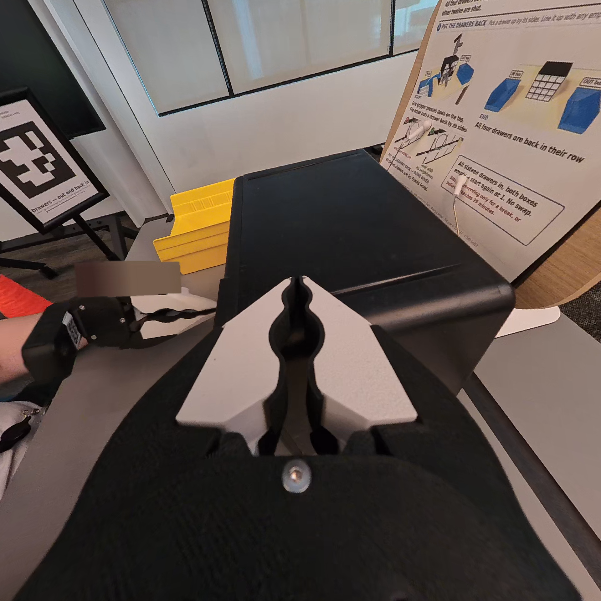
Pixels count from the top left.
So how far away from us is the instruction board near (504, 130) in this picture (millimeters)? 224
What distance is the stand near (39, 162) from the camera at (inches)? 28.9
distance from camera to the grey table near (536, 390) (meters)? 0.286
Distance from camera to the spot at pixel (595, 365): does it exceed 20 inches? no
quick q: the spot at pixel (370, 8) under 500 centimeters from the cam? yes
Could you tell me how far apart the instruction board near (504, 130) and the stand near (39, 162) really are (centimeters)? 109.8
